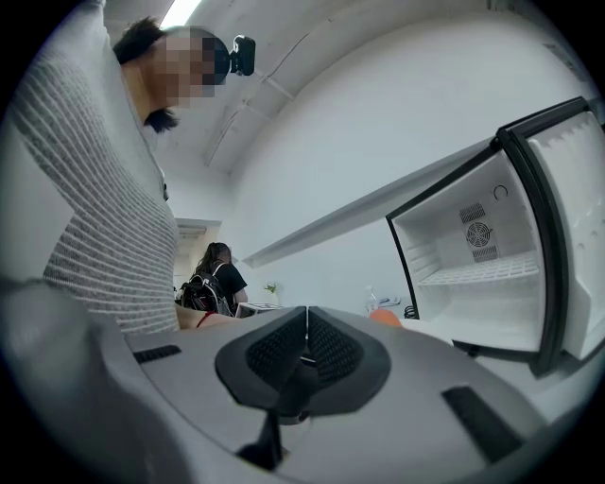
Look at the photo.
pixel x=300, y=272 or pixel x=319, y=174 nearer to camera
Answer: pixel x=319, y=174
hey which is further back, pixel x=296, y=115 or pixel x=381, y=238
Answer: pixel x=296, y=115
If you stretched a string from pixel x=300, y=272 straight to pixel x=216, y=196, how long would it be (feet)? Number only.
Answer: 6.6
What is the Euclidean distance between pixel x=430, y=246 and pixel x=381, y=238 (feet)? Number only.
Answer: 1.6
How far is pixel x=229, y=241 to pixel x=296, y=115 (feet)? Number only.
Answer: 6.8
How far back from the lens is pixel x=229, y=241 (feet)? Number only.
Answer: 7.3
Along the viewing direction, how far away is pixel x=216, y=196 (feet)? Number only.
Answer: 7.2
